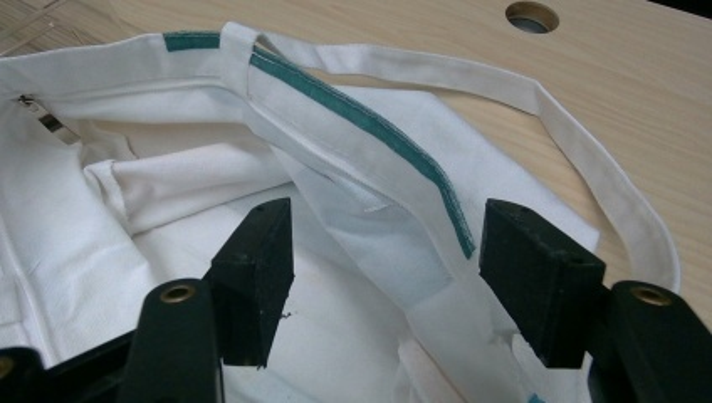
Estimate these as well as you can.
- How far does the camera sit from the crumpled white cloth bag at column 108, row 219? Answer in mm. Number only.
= 205
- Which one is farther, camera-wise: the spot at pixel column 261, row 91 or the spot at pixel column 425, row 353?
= spot at pixel column 261, row 91
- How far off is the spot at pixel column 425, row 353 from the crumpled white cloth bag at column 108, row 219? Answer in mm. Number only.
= 185
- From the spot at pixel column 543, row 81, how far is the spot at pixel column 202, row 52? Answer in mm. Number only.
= 261
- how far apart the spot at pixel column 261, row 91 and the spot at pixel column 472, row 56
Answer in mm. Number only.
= 208
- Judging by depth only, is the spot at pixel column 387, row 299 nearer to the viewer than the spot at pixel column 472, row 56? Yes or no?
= yes
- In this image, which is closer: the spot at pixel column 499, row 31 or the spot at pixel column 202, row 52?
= spot at pixel column 202, row 52
